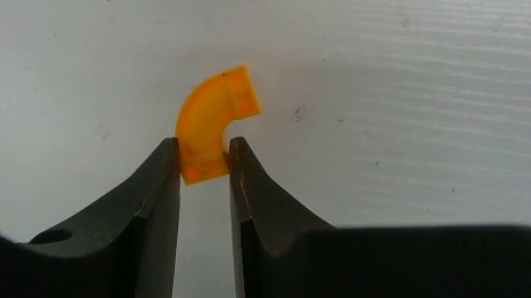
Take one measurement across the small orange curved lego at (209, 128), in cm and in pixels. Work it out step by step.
Actual span: about 4.3 cm
Edges: (183, 178), (244, 65)
Span in pixels = sqrt((244 - 183)^2 + (178 - 65)^2) = 128 px
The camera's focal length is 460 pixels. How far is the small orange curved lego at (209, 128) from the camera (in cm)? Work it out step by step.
Distance from the camera = focal length * actual span / span in pixels = 460 * 4.3 / 128 = 15.5 cm
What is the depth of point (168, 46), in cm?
18.4
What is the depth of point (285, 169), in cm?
18.0
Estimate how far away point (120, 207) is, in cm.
9.0
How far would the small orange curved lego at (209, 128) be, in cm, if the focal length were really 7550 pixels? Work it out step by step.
Distance from the camera = focal length * actual span / span in pixels = 7550 * 4.3 / 128 = 253.6 cm
